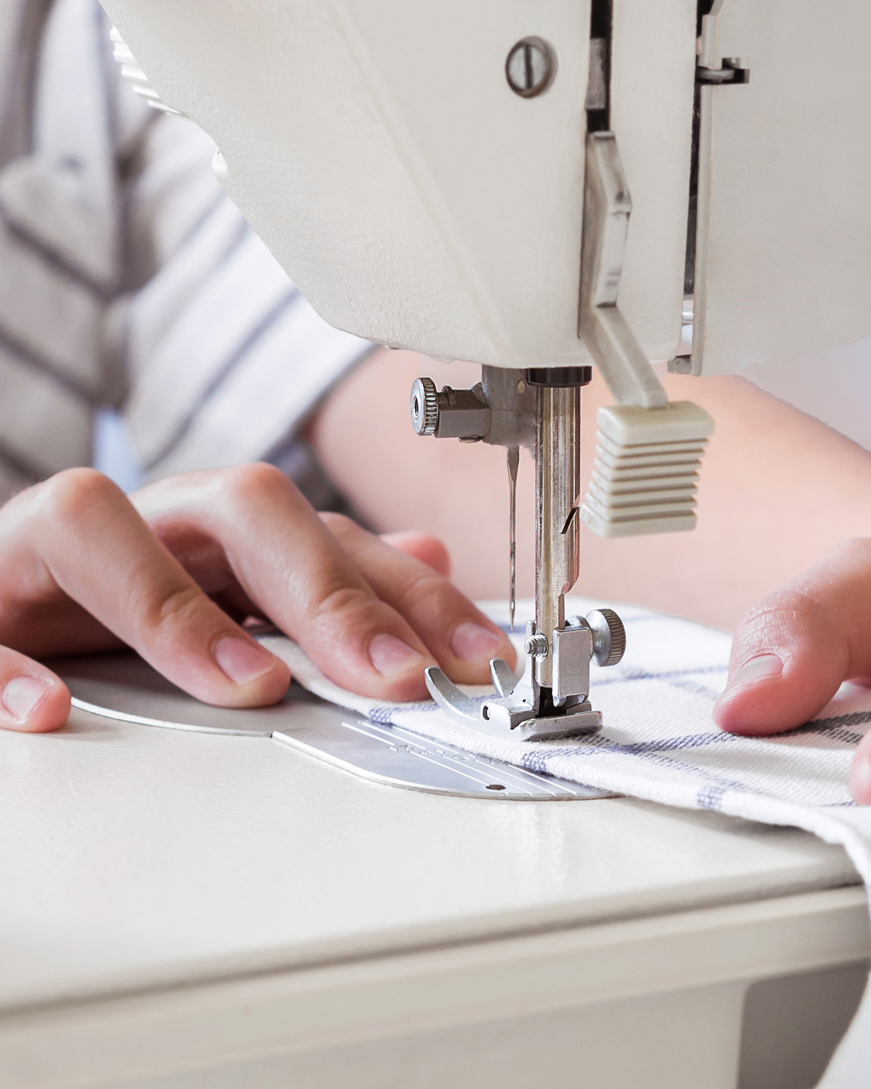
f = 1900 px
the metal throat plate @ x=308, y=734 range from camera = 0.299m
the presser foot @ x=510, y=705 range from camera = 0.296m
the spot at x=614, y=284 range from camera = 0.266m
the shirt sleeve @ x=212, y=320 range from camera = 0.547m
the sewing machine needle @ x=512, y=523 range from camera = 0.299m
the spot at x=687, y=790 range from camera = 0.259m
